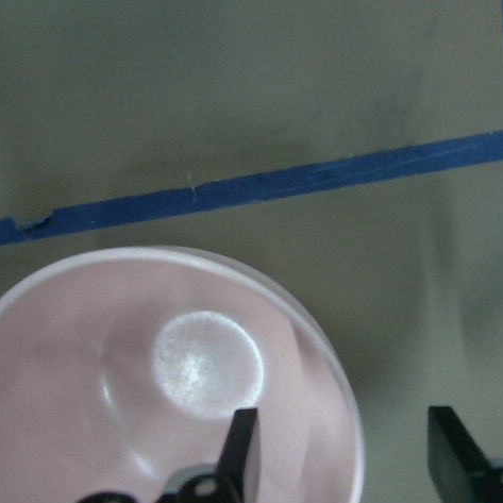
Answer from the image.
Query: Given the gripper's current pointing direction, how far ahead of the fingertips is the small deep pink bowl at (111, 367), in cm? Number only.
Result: 3.5
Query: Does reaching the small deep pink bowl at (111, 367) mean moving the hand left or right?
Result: left
